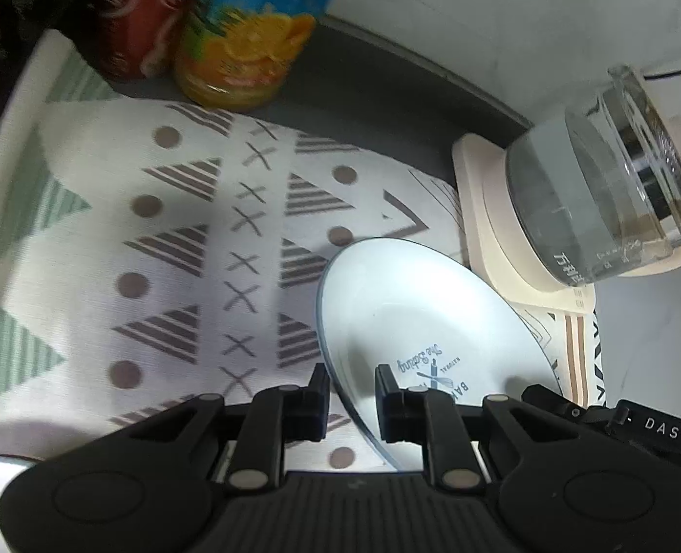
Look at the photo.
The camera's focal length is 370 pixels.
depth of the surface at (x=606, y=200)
approximately 18.8 cm
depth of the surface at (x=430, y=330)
approximately 19.5 cm
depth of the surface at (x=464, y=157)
approximately 28.6 cm
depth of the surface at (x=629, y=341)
approximately 71.8 cm
